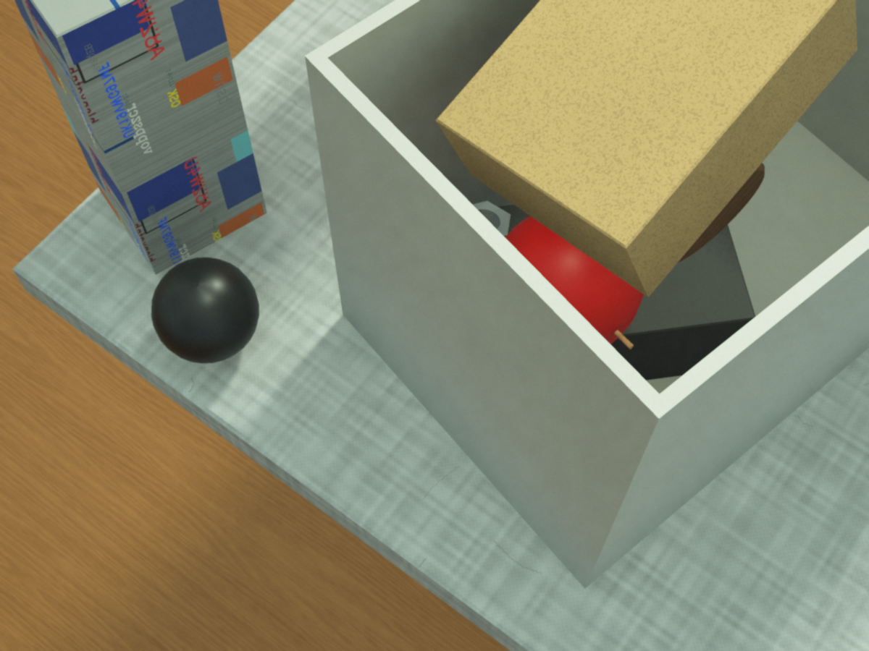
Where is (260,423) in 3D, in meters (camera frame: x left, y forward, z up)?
(0.093, 0.636, -0.052)

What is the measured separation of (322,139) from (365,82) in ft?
0.105

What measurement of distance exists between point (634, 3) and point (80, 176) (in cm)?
127.7

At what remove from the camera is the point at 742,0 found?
1.498ft

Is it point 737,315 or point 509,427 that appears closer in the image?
point 509,427

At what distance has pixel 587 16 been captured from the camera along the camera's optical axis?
478mm

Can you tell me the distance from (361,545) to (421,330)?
2.829 ft

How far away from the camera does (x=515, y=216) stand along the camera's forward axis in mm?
621

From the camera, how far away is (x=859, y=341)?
0.610 m

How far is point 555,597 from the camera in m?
0.593

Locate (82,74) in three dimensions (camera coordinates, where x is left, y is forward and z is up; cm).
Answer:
(15.5, 52.3, 11.0)

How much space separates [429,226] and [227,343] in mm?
188

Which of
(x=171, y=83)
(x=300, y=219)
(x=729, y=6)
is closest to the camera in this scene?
(x=729, y=6)

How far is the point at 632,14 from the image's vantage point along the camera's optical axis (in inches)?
18.54

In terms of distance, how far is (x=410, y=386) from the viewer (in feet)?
2.097

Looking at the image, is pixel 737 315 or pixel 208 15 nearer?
pixel 208 15

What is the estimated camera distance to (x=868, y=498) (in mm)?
617

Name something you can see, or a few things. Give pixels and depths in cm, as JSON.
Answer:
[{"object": "ball", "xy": [205, 310], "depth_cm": 60.7}]
